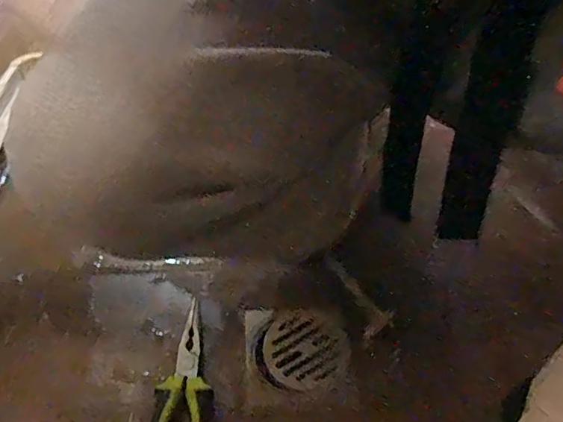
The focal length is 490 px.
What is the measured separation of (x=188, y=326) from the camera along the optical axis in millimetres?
478

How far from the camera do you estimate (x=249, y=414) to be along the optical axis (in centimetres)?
45.8

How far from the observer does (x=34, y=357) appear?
0.470 m

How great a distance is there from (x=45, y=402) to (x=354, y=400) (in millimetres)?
283

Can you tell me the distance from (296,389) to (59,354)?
0.764 feet

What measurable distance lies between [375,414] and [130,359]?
0.237 m

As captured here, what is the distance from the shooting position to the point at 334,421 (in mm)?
447

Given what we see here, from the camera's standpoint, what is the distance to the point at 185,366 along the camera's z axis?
0.444 meters

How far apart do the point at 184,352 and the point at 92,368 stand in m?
0.093

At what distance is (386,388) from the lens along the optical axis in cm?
45.7

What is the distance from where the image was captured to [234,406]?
461 millimetres

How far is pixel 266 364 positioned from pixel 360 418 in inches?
4.05

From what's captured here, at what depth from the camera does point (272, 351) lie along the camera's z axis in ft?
1.622

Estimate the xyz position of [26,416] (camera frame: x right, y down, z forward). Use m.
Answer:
(-0.227, 0.183, 0.434)

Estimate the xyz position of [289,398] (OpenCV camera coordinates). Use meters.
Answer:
(0.007, 0.179, 0.465)

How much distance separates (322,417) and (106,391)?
20.1cm

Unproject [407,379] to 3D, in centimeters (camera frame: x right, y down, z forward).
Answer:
(11.8, 15.8, 45.7)

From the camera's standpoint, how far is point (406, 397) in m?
0.447
